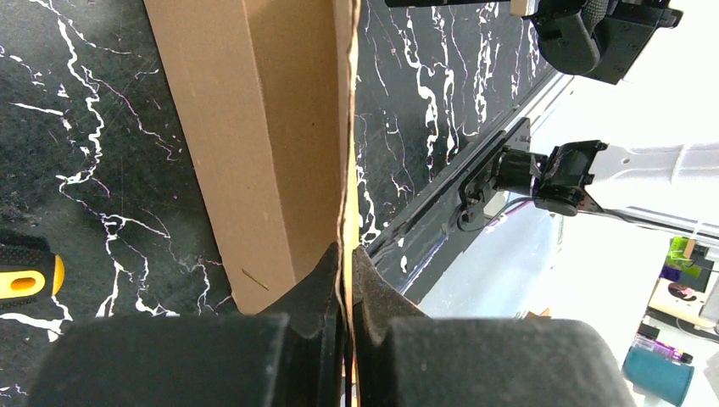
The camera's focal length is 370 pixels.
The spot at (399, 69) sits 0.344 m from the camera.
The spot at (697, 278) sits 2.421 m from the camera.
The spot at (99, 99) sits 0.188 m from the camera.
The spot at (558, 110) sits 0.681 m from the camera.
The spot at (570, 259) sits 1.103 m from the camera.
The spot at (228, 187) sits 0.216 m from the camera.
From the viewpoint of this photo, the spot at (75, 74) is 0.179 m away.
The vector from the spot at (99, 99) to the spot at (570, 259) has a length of 1.228 m.
